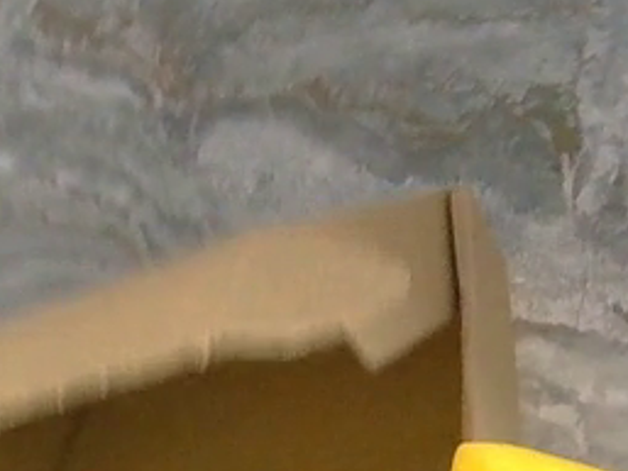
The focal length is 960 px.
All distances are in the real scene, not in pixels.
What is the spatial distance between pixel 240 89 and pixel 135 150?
6.2 centimetres

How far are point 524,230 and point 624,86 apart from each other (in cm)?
6.2

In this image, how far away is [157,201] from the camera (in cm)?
43.8

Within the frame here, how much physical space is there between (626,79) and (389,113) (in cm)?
9.0

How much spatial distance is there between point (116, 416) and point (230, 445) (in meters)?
0.062

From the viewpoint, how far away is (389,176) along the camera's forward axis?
0.385m

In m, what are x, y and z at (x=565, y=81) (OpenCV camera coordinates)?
(0.091, -0.057, 0.361)

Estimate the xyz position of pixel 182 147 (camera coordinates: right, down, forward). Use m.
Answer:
(-0.062, -0.041, 0.439)

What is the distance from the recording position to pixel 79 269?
1.479 feet

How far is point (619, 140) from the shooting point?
346 mm

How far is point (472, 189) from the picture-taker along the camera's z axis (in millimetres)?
366

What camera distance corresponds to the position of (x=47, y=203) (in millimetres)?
472

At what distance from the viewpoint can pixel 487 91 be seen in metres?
0.374

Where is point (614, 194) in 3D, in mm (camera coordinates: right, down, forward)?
(102, -15, 343)

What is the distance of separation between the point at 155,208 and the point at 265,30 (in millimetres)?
96

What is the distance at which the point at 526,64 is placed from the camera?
1.210 feet

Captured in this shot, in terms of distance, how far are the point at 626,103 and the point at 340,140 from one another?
0.111m

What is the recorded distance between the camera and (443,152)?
376 millimetres
